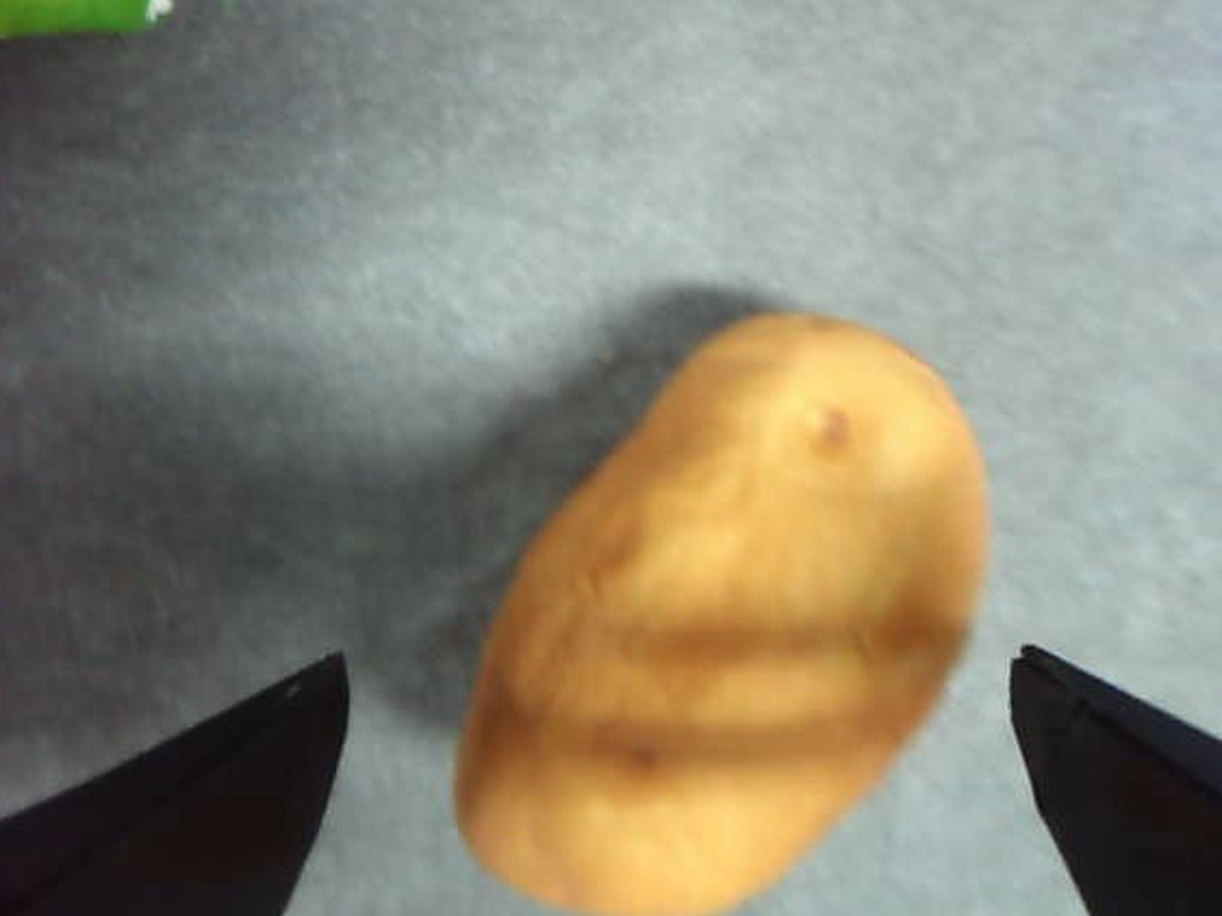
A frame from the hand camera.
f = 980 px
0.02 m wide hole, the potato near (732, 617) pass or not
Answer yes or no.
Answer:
No
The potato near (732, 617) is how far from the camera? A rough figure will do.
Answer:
12 cm
